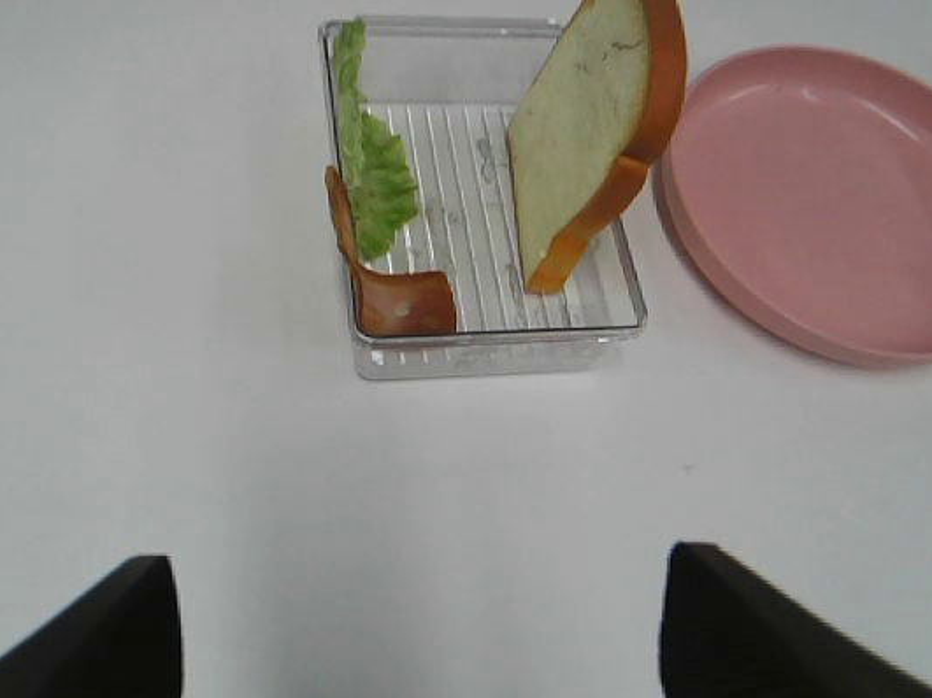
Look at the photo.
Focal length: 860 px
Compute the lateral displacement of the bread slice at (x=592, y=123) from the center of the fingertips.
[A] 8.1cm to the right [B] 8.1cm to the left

[A] 8.1cm to the right

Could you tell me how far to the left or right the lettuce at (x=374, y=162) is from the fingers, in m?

0.017m to the left

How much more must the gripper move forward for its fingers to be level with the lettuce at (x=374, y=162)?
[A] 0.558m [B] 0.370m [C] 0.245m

[B] 0.370m

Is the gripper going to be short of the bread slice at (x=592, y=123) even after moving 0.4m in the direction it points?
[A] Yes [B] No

[B] No

